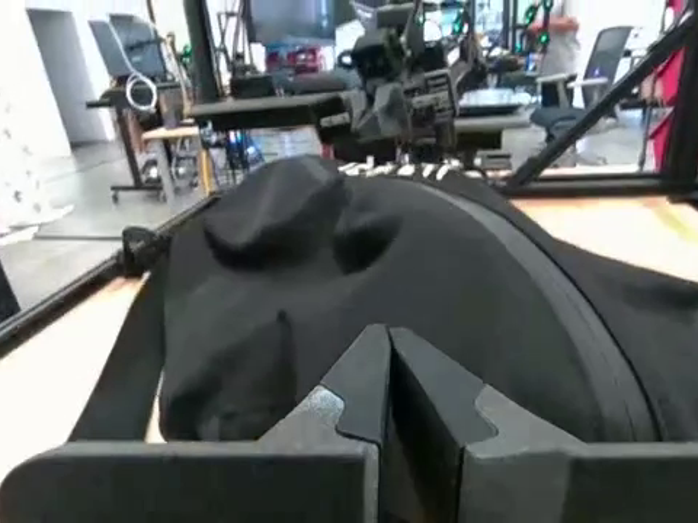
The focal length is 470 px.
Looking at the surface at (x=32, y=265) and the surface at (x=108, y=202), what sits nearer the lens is the surface at (x=32, y=265).
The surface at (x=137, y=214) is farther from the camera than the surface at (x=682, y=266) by 3.62 meters.
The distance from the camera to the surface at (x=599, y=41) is 3.87 meters.
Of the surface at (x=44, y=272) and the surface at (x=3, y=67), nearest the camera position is the surface at (x=44, y=272).
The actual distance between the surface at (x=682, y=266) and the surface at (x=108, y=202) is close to 4.92 meters.
